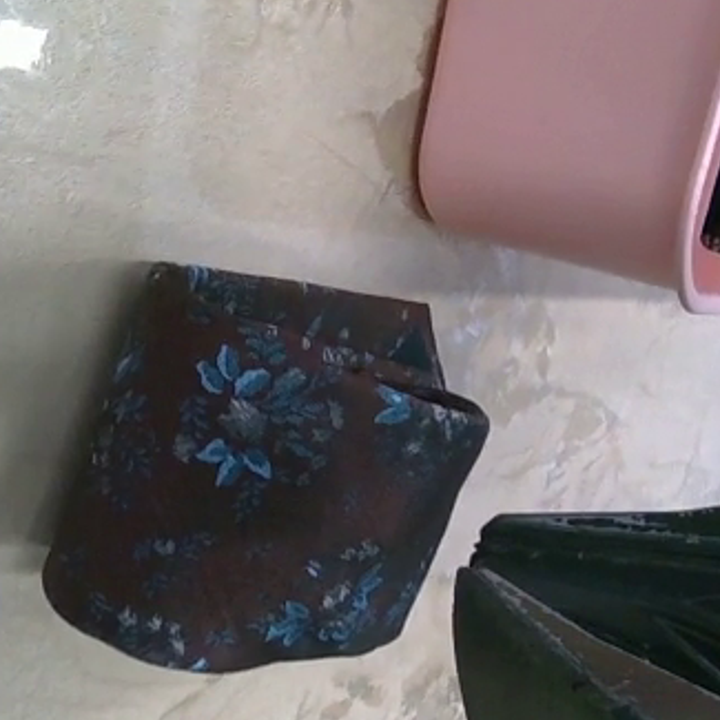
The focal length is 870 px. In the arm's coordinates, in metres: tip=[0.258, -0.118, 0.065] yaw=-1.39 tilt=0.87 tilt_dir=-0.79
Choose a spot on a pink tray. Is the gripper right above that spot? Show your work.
Pink tray: pixel (601, 16)
Where the gripper would land: (143, 535)
Gap right in the picture ≈ 0.129 m
Gap up in the picture ≈ 0.094 m
Picture right, in the arm's axes = (cos(yaw), sin(yaw)) = (cos(-1.39), sin(-1.39)) = (0.180, -0.984)
Picture up, in the arm's axes = (-sin(yaw), cos(yaw)) = (0.984, 0.180)
Move = gap right * picture right + gap up * picture up = 0.129 * (0.180, -0.984) + 0.094 * (0.984, 0.180) = (0.116, -0.110) m
New position = tip + move = (0.258, -0.118) + (0.116, -0.110) = (0.374, -0.228) m
Length of the move = sqrt(0.116^2 + (-0.110)^2) = 0.160 m
Lined up (within 0.02 m)? 0.160 >= 0.02, so no
